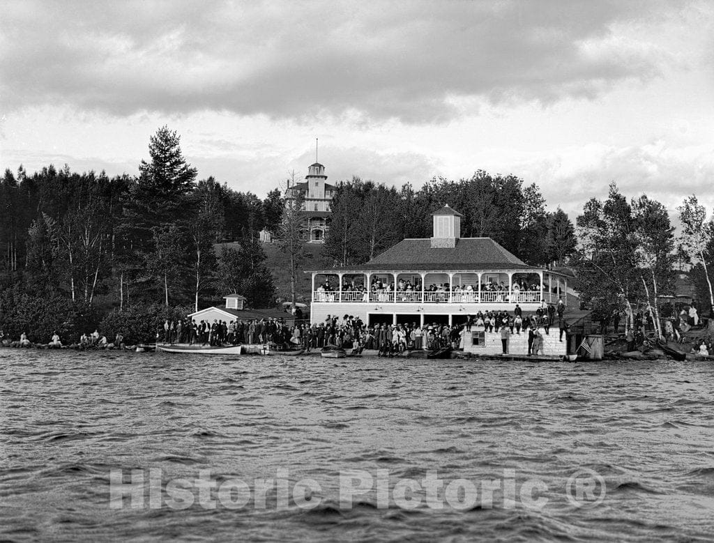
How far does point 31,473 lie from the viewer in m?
15.4

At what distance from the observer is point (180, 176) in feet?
232

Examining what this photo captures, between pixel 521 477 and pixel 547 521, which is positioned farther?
pixel 521 477

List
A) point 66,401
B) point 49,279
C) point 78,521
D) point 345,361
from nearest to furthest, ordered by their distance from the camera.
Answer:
1. point 78,521
2. point 66,401
3. point 345,361
4. point 49,279

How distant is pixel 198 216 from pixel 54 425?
4926 cm

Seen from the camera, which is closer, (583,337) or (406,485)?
(406,485)

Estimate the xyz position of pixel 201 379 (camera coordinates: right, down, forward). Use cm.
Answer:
(-606, 420, 3312)

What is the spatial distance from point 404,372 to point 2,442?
19660 mm

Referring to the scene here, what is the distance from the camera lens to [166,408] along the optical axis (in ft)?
79.5

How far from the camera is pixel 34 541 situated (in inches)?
452

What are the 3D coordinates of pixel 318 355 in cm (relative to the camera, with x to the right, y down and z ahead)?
(-202, 449, 4534)

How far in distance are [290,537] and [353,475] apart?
148 inches

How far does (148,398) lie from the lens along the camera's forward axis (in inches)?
1059

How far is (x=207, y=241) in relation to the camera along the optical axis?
6862 centimetres

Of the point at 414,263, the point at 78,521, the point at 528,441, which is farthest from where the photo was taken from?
the point at 414,263

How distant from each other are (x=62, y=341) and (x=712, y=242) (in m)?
45.1

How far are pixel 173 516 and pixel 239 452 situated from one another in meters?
4.88

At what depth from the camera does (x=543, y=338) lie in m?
42.4

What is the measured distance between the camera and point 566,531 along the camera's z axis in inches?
476

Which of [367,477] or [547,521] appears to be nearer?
[547,521]

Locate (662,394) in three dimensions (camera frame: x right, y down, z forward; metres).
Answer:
(10.12, 4.06, 28.17)

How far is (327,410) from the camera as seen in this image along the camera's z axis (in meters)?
23.7

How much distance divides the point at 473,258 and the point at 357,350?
48.4ft
